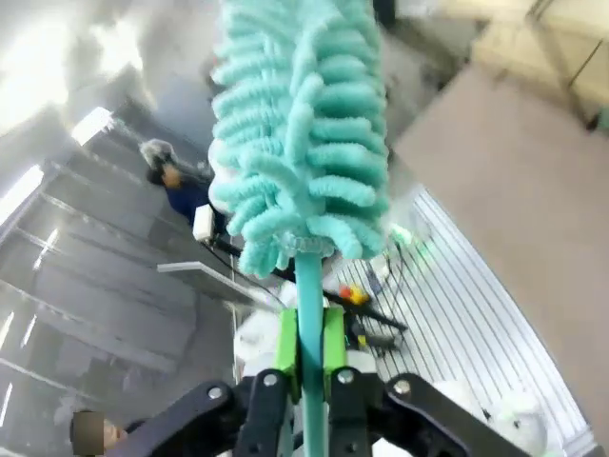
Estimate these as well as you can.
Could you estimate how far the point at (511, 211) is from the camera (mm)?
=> 711 millimeters
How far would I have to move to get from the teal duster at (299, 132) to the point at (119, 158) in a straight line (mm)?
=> 5046 millimeters
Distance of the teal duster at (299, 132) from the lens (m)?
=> 0.105 meters
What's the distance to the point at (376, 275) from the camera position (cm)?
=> 117.0 centimeters
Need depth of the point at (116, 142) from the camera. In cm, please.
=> 442.6 centimeters
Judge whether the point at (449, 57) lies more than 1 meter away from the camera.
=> yes
